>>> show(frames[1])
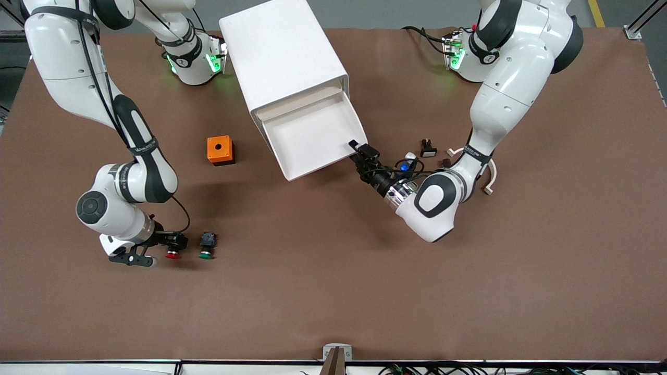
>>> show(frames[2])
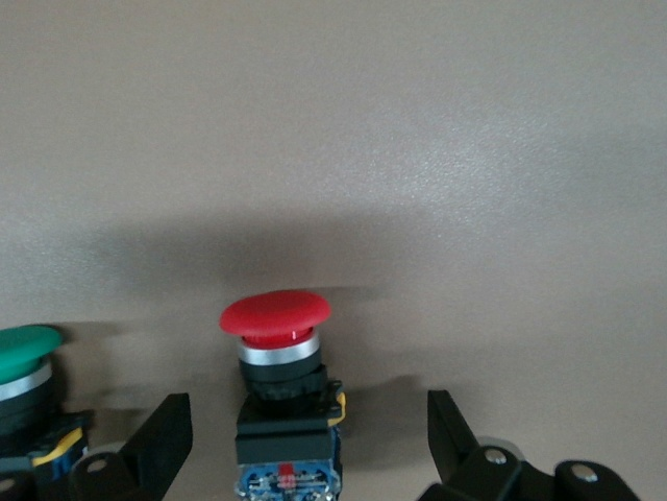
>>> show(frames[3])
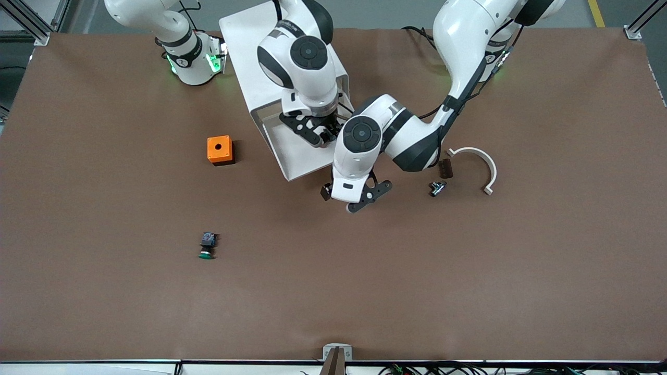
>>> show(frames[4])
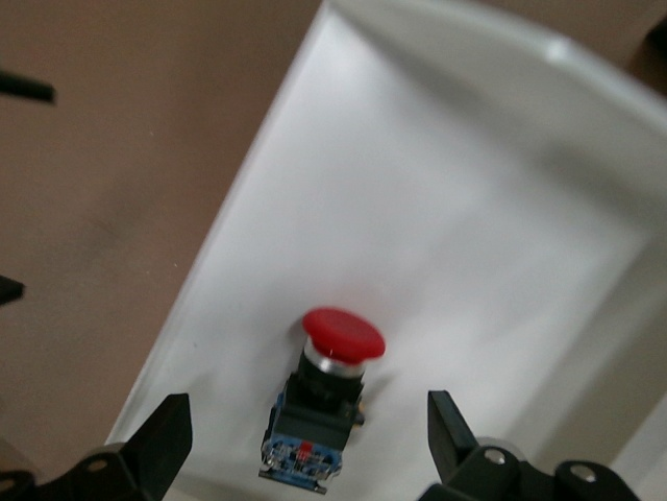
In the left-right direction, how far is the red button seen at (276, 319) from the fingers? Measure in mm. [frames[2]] 10 to the left
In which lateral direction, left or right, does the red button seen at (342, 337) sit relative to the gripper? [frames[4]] right
